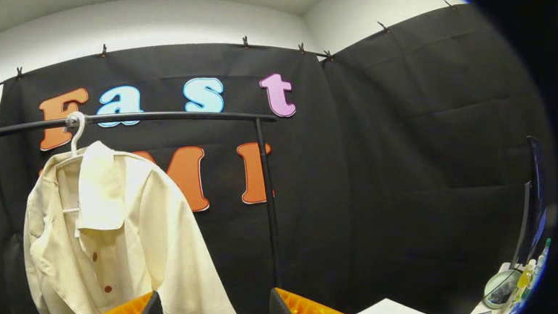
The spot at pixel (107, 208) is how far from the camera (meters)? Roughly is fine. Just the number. 0.24
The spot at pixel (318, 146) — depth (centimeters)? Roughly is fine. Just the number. 123
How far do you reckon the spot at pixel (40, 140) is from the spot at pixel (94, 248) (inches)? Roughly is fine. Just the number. 38
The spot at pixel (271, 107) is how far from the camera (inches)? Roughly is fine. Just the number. 46
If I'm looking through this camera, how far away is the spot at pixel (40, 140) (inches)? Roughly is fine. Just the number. 25
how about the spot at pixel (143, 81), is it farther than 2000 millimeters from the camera no
